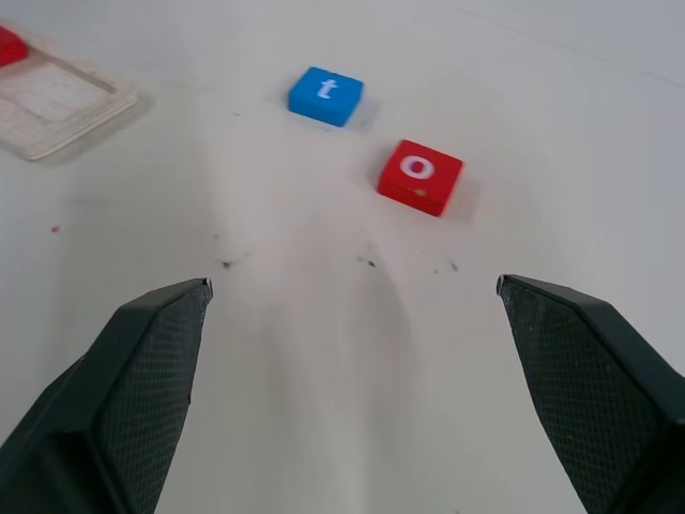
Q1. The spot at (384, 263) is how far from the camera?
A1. Estimated at 16.4 cm.

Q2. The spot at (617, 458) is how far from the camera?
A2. Estimated at 6.3 cm.

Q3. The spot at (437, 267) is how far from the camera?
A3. Estimated at 16.5 cm.

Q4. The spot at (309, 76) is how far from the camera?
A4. Estimated at 21.4 cm.

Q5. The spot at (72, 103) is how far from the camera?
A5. Estimated at 20.3 cm.

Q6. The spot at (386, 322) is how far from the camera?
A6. Estimated at 14.9 cm.

